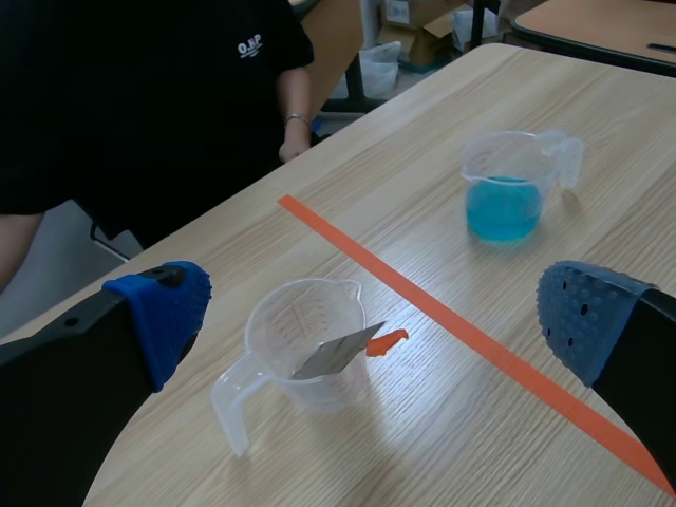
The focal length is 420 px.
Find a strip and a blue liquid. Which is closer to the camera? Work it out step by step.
Strip: at (585, 417), depth: about 31.6 cm
Blue liquid: at (503, 211), depth: about 40.6 cm
Depths: 31.6 < 40.6
Closer: strip
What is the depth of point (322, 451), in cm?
33.2
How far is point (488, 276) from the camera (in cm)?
42.0
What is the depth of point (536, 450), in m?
0.31
